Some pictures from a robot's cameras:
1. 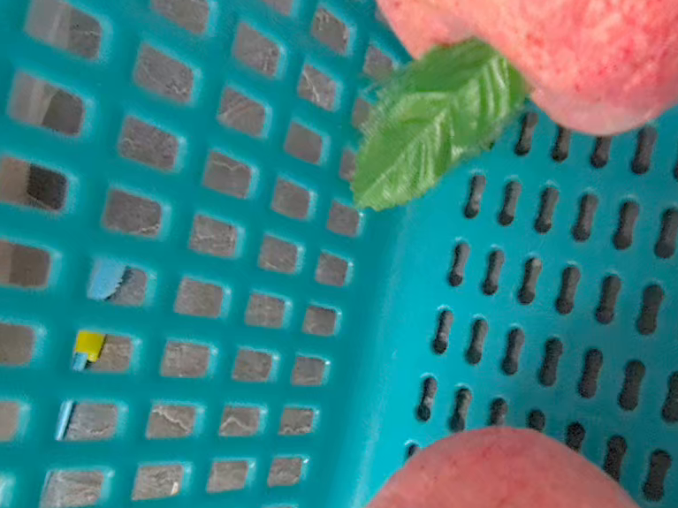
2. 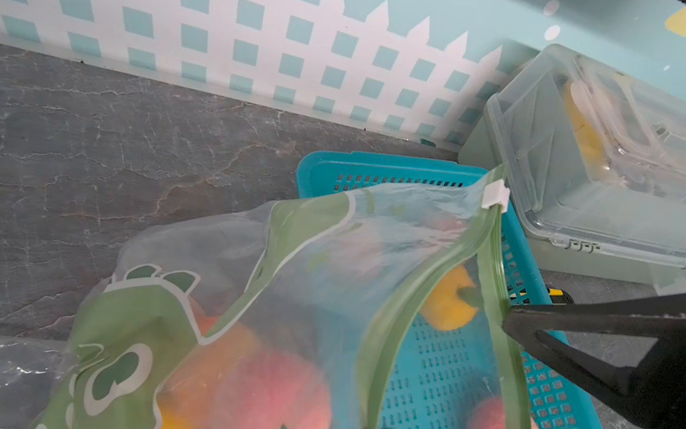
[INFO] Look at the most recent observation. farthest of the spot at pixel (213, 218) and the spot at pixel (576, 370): the spot at pixel (213, 218)
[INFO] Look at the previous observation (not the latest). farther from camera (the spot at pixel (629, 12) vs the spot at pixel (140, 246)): the spot at pixel (140, 246)
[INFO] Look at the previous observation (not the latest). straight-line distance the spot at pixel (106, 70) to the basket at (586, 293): 9.1 cm
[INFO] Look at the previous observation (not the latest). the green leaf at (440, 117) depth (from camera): 11.9 cm
